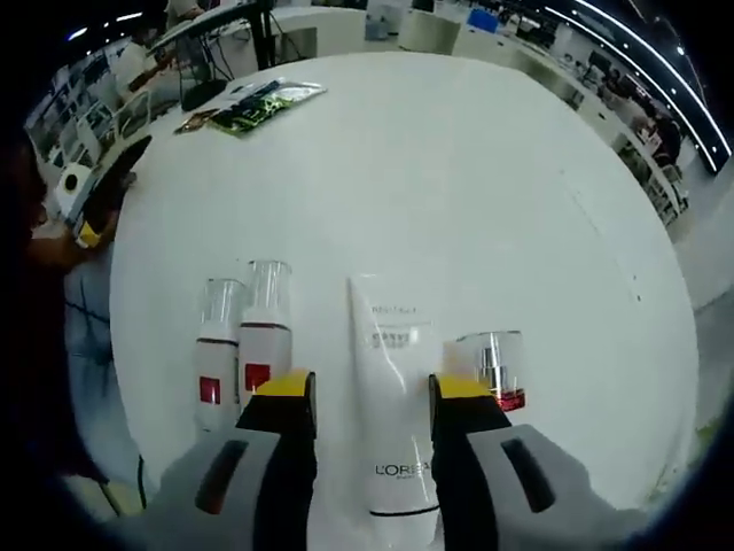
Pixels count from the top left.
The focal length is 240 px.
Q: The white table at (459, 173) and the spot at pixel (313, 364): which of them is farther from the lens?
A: The white table at (459, 173).
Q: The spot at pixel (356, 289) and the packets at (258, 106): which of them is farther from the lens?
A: The packets at (258, 106).
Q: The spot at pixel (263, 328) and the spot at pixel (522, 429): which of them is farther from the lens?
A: The spot at pixel (263, 328).
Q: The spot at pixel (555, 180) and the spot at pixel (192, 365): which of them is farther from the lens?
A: The spot at pixel (555, 180).
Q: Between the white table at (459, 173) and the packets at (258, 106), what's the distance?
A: Around 28.5 centimetres.
